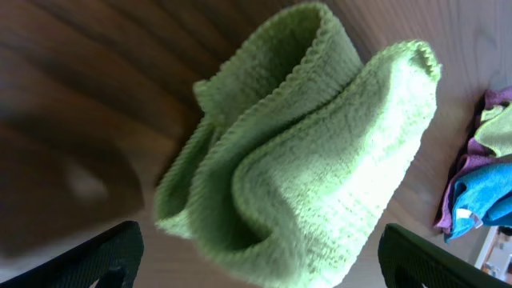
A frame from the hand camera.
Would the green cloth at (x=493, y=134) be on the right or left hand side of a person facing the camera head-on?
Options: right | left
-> left
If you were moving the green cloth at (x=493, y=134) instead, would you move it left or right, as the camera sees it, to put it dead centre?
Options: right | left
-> left
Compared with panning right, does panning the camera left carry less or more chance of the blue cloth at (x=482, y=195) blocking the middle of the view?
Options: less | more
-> less
